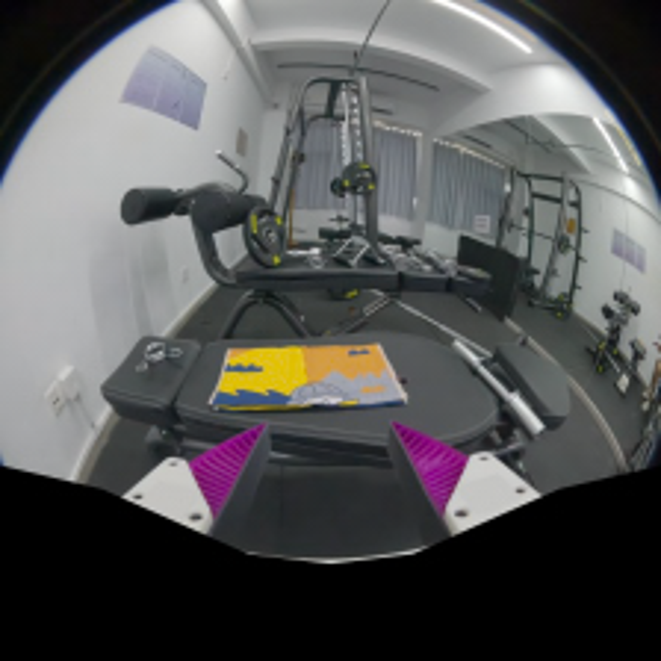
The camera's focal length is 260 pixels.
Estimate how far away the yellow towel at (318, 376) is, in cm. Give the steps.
Actual size ≈ 35.9 cm
Edges: (219, 379), (393, 374)
Size in the image = √((393 - 219)² + (379 - 374)²) = 174 px
Depth = focal length · actual size / size in the image = 260 · 35.9 / 174 = 53.6 cm
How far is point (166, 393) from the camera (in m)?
0.430
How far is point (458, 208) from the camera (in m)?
4.473
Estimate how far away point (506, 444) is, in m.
0.697
